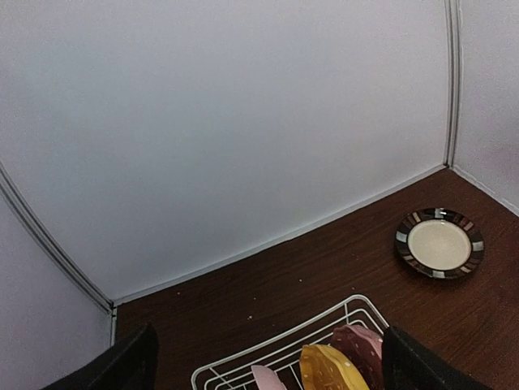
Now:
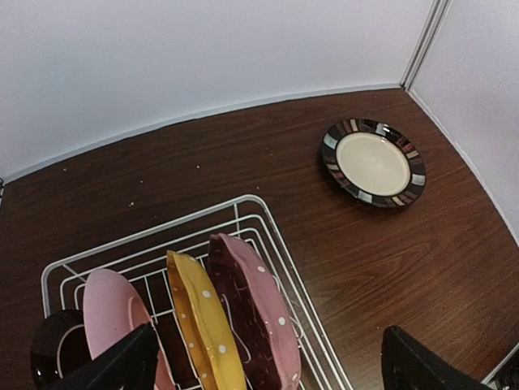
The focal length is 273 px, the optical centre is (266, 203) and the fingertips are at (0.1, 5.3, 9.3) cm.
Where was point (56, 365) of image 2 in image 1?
out of view
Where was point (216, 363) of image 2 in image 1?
out of view
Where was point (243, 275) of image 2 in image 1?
[371, 347]
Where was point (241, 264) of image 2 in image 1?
[369, 340]
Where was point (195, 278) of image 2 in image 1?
[336, 355]
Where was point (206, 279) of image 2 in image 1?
[343, 355]
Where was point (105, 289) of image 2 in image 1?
[272, 378]
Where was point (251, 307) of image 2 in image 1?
[380, 367]
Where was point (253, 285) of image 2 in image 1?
[379, 351]
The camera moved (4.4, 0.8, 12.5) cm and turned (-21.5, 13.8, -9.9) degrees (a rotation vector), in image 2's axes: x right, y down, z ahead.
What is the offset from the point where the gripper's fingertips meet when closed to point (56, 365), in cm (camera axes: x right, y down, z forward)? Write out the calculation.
Match in image 1: out of view, so can't triangulate
Estimated depth ≈ 19.0 cm
Right of the camera ≈ -21.7 cm
Down from the camera ≈ 16.7 cm
From the fingertips = (right, down, depth) − fingertips = (-21.7, 16.7, 19.0) − (0.1, 5.3, 9.3) = (-21.8, 11.4, 9.7) cm
Between the fingers? no
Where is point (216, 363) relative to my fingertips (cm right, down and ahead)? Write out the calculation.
Match in image 1: out of view, so can't triangulate
Estimated depth ≈ 17.4 cm
Right of the camera ≈ -3.6 cm
Down from the camera ≈ 11.7 cm
From the fingertips = (right, down, depth) − fingertips = (-3.6, 11.7, 17.4) − (0.1, 5.3, 9.3) = (-3.7, 6.4, 8.1) cm
Between the fingers? no
